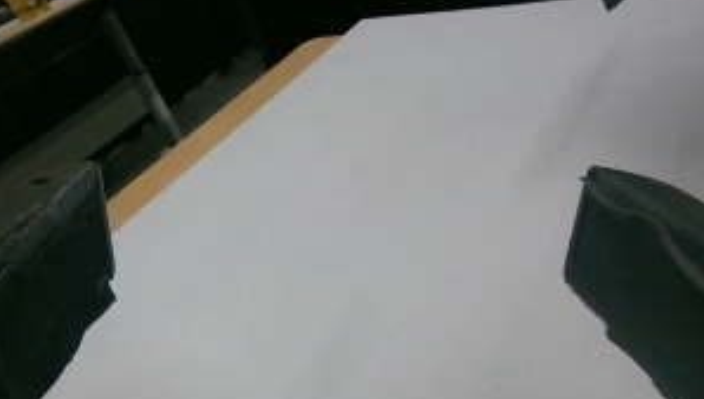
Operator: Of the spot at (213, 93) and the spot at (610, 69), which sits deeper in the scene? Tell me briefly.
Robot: Probably the spot at (213, 93).
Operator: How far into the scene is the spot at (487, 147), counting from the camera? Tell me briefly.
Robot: Estimated at 15.0 inches.
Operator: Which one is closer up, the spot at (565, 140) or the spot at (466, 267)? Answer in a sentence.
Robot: The spot at (466, 267) sits closer.
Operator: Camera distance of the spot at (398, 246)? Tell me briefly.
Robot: About 12.7 inches from the camera.
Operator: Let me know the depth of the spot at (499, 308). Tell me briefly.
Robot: 10.6 inches.
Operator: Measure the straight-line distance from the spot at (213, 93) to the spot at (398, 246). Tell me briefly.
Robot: Around 89.5 inches.
